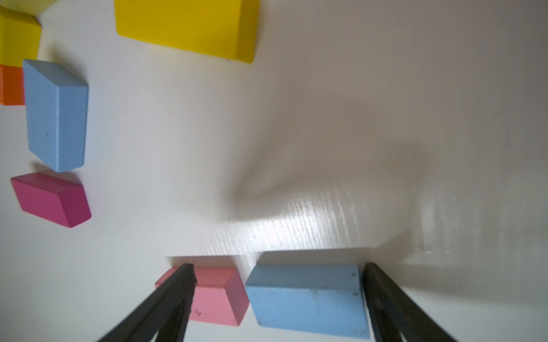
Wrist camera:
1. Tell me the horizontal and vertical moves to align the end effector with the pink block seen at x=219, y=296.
Left 33 mm / down 23 mm.
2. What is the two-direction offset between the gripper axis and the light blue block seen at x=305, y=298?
Right 14 mm / down 6 mm.
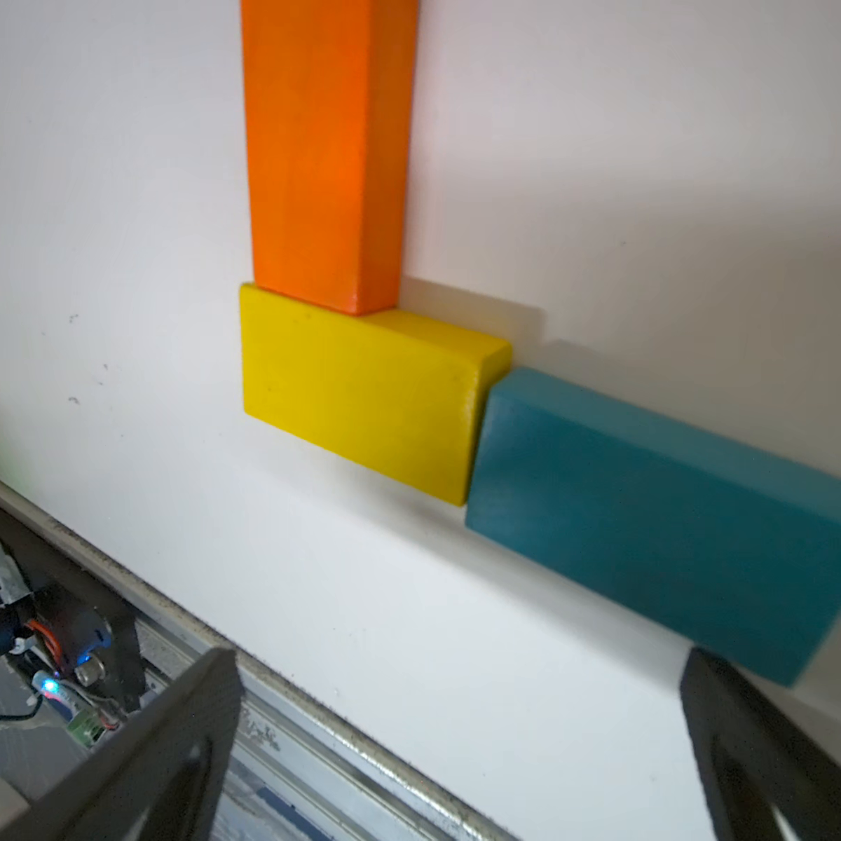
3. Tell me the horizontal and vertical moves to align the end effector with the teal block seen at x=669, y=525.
Right 35 mm / up 39 mm.
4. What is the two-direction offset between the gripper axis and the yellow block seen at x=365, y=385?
Left 18 mm / up 51 mm.
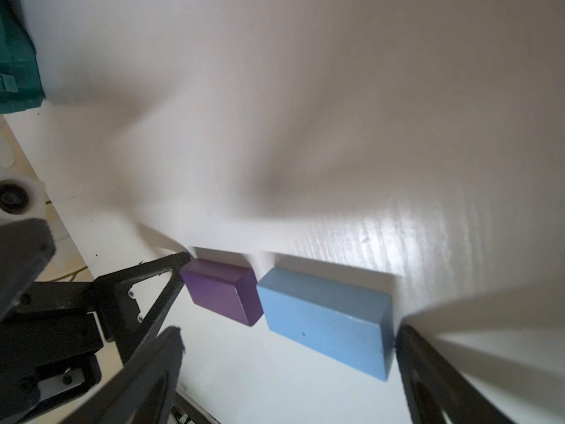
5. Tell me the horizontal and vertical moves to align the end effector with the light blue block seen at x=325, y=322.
Right 16 mm / up 8 mm.
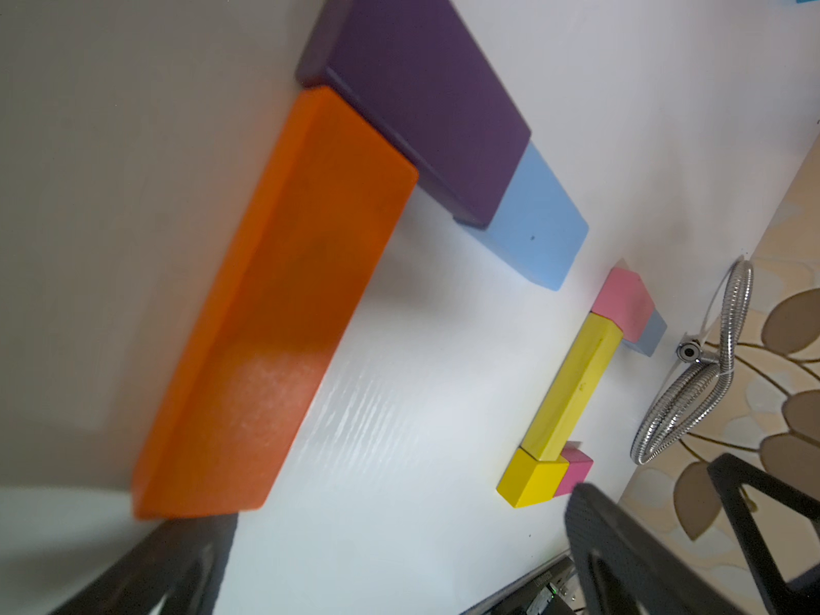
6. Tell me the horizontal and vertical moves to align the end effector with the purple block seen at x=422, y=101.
Right 4 mm / up 92 mm.
